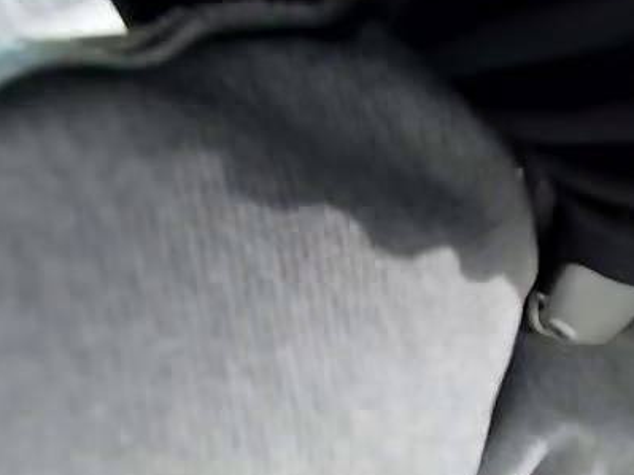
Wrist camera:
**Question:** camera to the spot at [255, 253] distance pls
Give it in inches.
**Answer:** The distance from the camera to the spot at [255, 253] is 2.4 in.

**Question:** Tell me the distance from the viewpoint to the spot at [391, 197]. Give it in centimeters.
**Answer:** Relative to the camera, the spot at [391, 197] sits at a depth of 6.8 cm.

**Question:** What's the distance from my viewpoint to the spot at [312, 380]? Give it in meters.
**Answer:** The spot at [312, 380] has a depth from the camera of 0.061 m.

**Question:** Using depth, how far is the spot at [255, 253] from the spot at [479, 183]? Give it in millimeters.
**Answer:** Taking depth into account, the spot at [255, 253] and the spot at [479, 183] are 32 mm apart.

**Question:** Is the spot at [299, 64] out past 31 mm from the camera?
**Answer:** yes

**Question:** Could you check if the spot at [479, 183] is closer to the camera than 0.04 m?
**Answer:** no

